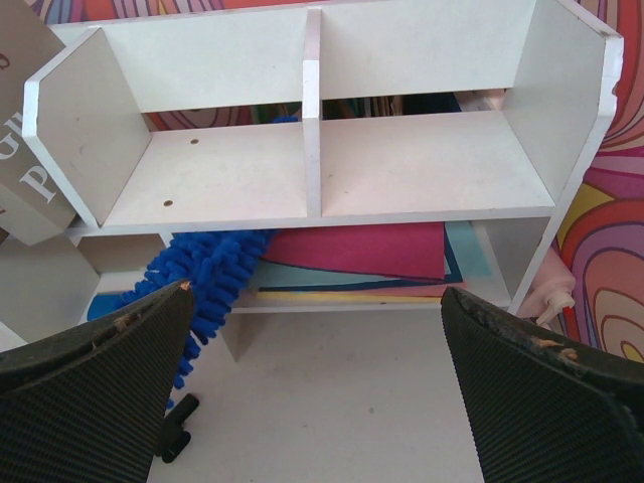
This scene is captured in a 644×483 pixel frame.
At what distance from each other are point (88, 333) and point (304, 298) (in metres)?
0.32

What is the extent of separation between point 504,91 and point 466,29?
85 mm

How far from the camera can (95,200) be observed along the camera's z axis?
12.77 inches

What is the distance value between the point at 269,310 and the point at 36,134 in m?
0.25

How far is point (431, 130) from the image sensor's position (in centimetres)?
38.6

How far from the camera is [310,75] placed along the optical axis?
0.26 metres

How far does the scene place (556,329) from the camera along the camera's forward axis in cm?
55.5

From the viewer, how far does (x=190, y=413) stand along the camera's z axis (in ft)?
1.53

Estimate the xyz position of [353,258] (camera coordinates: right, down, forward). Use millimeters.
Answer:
(36, 13, 434)

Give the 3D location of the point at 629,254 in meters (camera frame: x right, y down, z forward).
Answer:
(0.316, 0.008, 0.404)

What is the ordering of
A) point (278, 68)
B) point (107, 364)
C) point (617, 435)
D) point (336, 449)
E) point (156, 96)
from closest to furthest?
point (617, 435)
point (107, 364)
point (278, 68)
point (156, 96)
point (336, 449)

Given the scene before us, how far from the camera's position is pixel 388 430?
440 millimetres

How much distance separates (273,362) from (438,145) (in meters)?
0.33

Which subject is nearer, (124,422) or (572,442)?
(572,442)

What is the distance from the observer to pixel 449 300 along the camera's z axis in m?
0.14

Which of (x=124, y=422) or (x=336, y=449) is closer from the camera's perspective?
(x=124, y=422)

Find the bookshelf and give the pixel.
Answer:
(322, 161)

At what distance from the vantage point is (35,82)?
0.888 feet
